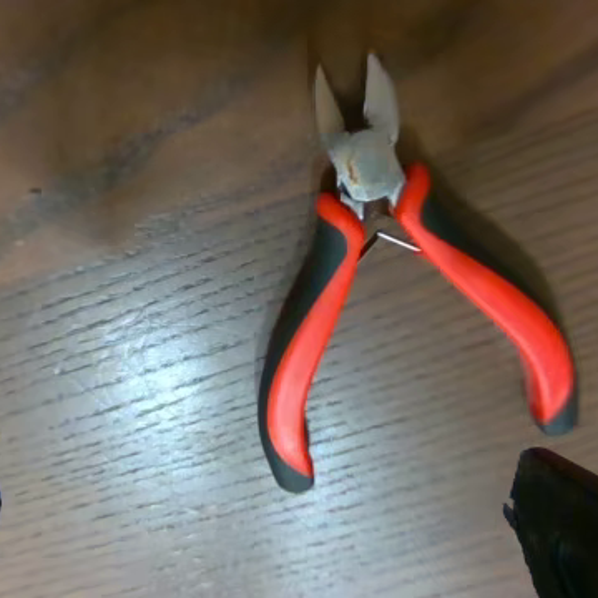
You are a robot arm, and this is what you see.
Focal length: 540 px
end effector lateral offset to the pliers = right 0.026 m
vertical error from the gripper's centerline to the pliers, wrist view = up 0.046 m
